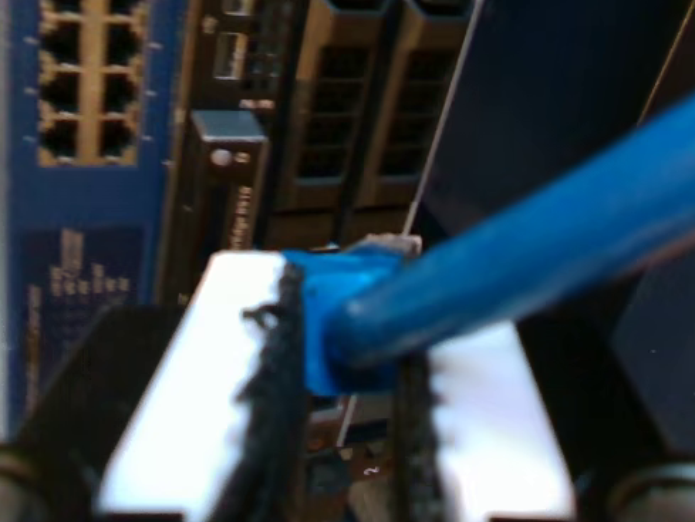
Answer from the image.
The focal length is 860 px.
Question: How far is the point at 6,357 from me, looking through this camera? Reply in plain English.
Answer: The distance between the lens and the point at 6,357 is 30.6 centimeters.

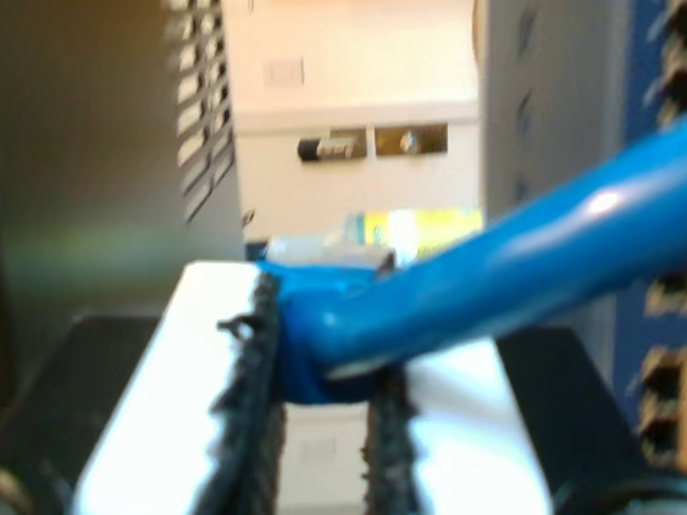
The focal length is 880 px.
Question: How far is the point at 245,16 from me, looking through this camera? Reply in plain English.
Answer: The distance between the lens and the point at 245,16 is 297.5 centimeters.

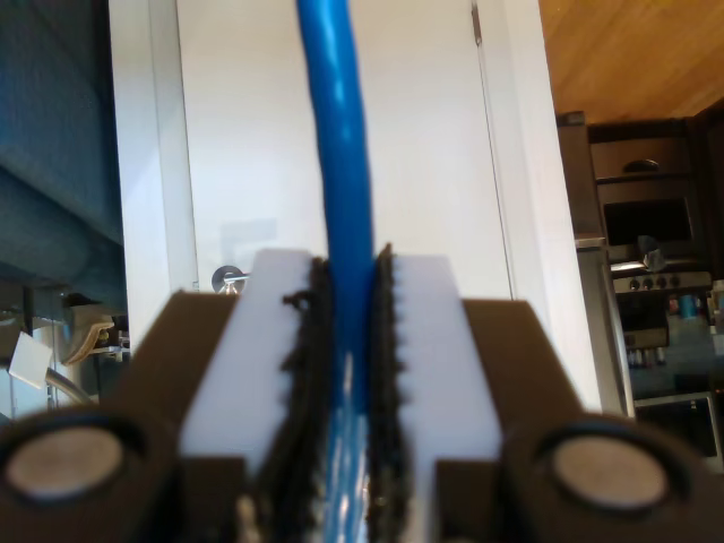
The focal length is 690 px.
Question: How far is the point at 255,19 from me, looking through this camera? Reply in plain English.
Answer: The distance between the lens and the point at 255,19 is 163.9 centimeters.

